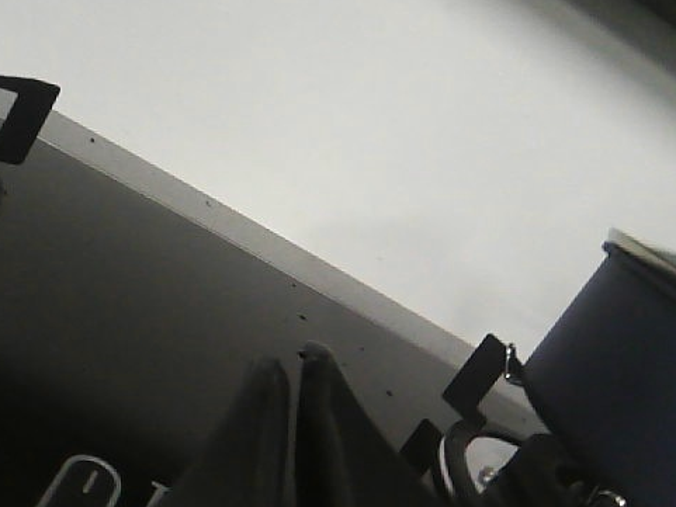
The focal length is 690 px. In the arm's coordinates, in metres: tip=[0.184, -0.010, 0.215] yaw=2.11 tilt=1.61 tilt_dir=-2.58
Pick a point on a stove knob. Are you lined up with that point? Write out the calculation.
Stove knob: at (66, 504)
Spot straight below the gripper: below the picture
Offset right in the picture: about -0.023 m
Offset up in the picture: about 0.000 m
Picture right, in the arm's axes = (cos(yaw), sin(yaw)) = (cos(2.11), sin(2.11)) = (-0.513, 0.858)
Picture up, in the arm's axes = (-sin(yaw), cos(yaw)) = (-0.858, -0.513)
Move = offset right * picture right + offset up * picture up = -0.023 * (-0.513, 0.858) + 0.000 * (-0.858, -0.513) = (0.012, -0.020) m
New position = tip + move = (0.184, -0.010) + (0.012, -0.020) = (0.196, -0.030) m
Length of the move = sqrt(0.012^2 + (-0.020)^2) = 0.023 m
Lined up (within 0.02 m)? 0.023 >= 0.02, so no
